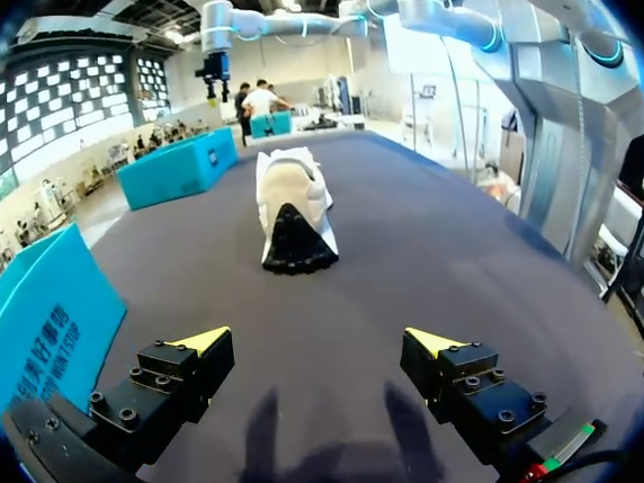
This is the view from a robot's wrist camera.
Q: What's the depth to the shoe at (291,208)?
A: 23.6 centimetres
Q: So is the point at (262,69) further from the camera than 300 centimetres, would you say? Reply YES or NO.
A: YES
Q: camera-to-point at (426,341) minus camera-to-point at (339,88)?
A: -435.1 centimetres
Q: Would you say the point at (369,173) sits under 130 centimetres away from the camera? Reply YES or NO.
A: YES
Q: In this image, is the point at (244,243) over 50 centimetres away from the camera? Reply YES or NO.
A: NO
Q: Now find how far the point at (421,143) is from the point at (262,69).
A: 483.7 centimetres
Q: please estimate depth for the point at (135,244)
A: 38.2 centimetres
